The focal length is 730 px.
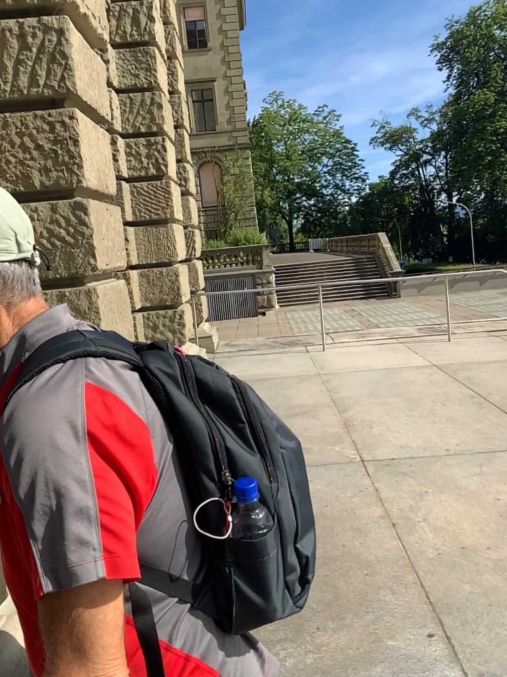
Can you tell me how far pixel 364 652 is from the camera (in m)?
2.88

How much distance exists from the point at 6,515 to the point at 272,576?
1.18 feet

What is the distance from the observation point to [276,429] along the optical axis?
3.36ft

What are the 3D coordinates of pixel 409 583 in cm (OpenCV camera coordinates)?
(71, 110, 335)

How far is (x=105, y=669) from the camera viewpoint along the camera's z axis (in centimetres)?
85

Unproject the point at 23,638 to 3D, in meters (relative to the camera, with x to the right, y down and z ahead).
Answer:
(-0.29, 0.38, 0.95)

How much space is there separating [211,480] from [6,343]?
337mm

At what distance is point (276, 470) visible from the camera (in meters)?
1.00

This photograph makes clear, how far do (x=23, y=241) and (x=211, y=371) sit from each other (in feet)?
1.00

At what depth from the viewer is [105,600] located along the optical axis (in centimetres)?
86

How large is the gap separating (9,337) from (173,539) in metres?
0.35

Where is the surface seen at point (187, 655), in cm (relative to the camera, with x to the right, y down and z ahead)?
(-8, 40, 96)

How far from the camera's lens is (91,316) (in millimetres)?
4215

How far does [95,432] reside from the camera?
0.87 metres

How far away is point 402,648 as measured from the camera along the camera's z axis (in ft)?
9.41

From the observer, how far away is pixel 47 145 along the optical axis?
416cm

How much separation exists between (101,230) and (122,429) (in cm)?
355
